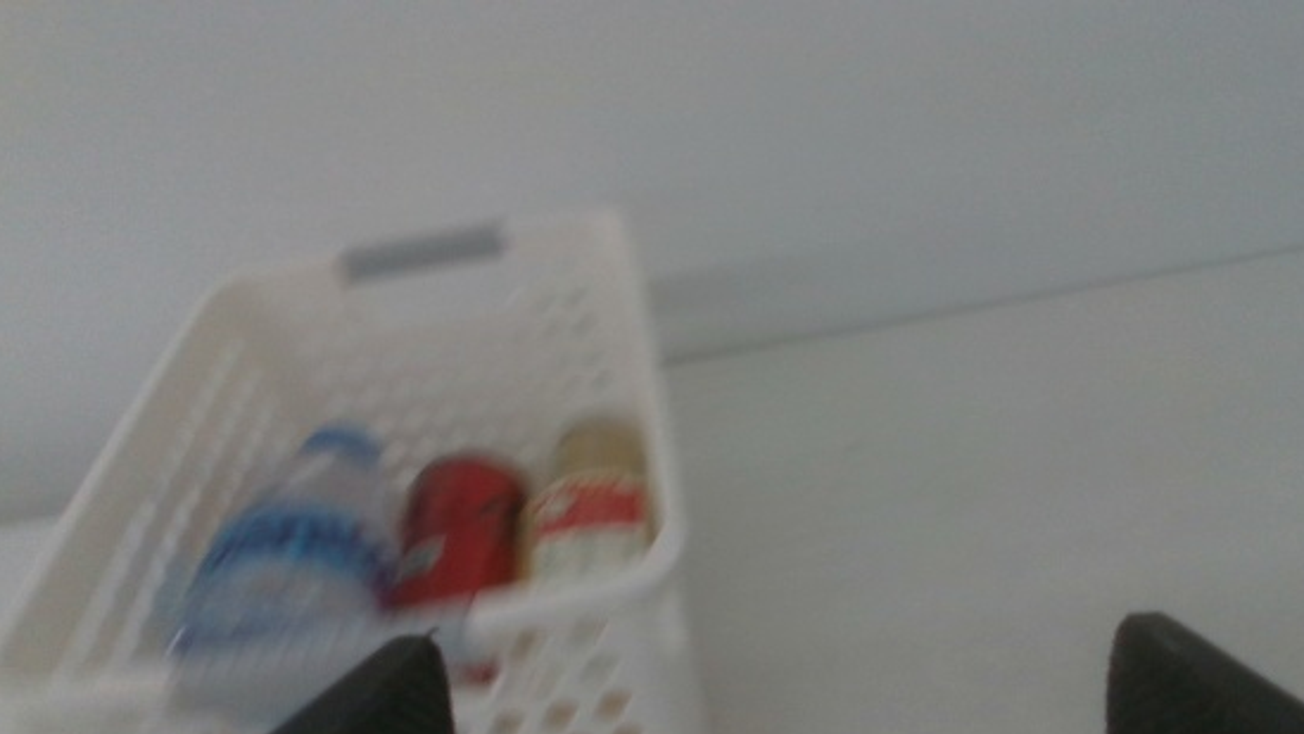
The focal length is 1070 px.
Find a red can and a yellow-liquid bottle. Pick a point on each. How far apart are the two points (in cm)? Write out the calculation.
Red can: at (461, 528), depth ≈ 40.8 cm
Yellow-liquid bottle: at (590, 495), depth ≈ 41.1 cm
Gap in the image plane ≈ 5.0 cm
Depth gap = 41.1 − 40.8 = 0.3 cm
Total distance = √(gap in the image plane² + depth gap²) = √(5.0² + 0.3²) = 5.0 cm
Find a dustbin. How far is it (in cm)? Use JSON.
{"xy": [590, 699], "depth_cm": 28.8}
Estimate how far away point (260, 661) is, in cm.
25.9
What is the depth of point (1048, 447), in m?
0.517
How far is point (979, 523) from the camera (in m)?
0.478
